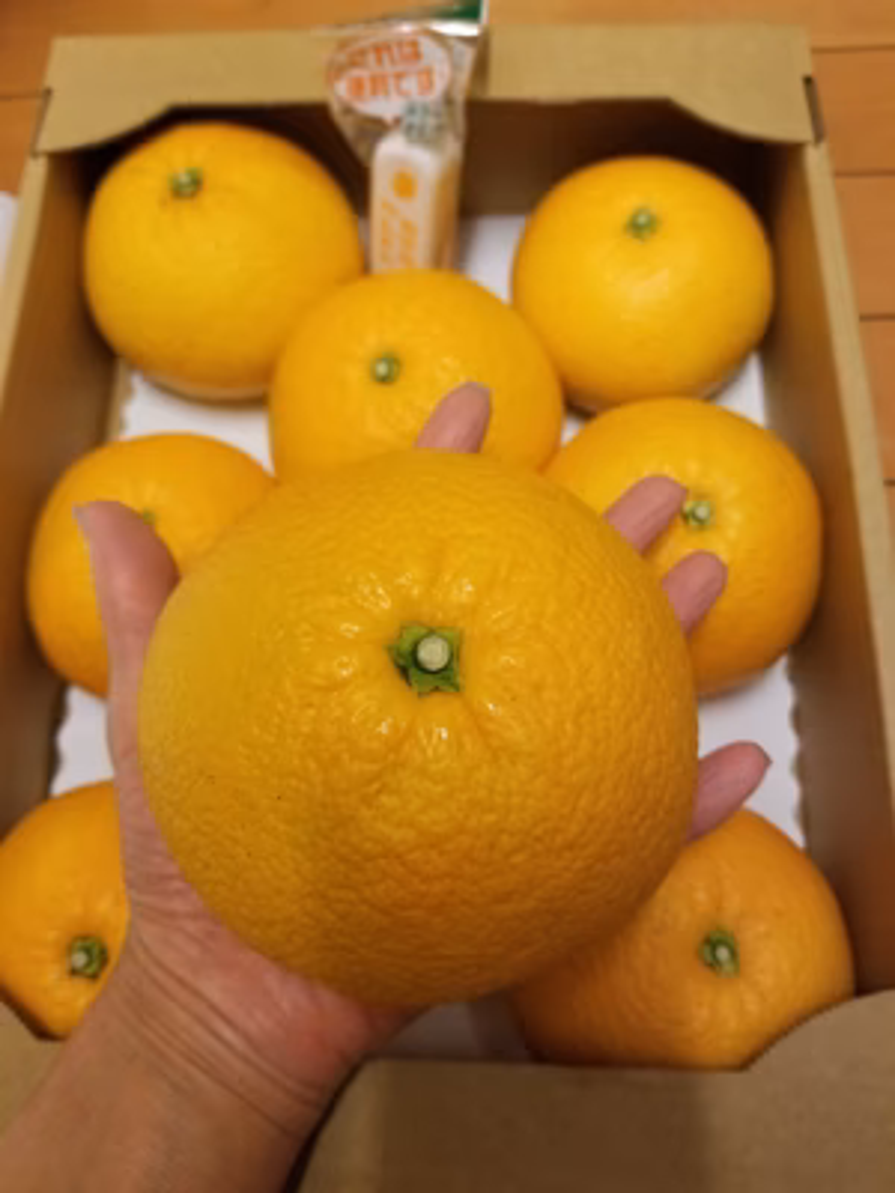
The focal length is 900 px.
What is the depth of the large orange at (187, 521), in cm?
31.2
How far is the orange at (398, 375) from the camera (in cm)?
32.7
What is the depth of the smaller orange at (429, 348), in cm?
32.7
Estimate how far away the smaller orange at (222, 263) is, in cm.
35.1
